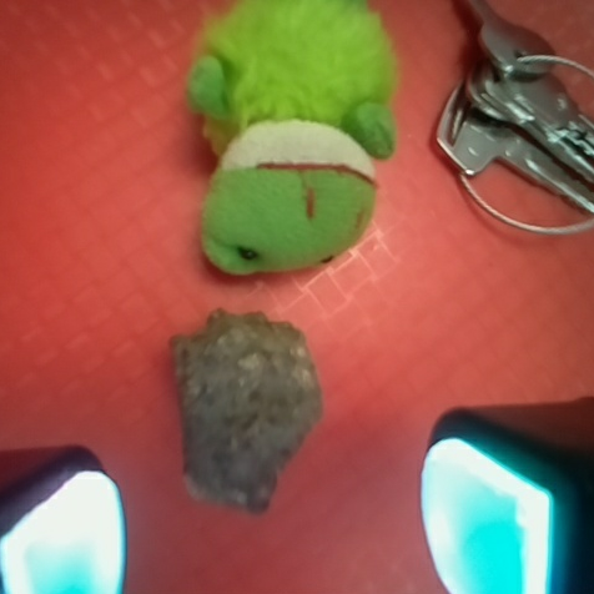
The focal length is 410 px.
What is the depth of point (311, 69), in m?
0.077
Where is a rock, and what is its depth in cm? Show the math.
Location: (248, 386)
Endpoints: (240, 316), (261, 512)
Size in the image = √((261 - 240)² + (512 - 316)²) = 197 px
True size ≈ 3.8 cm
Distance = focal length · true size / size in the image = 410 · 3.8 / 197 = 7.9 cm
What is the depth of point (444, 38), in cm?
11.3
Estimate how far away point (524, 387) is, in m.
0.113
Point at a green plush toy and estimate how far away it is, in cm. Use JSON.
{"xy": [292, 77], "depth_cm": 7.7}
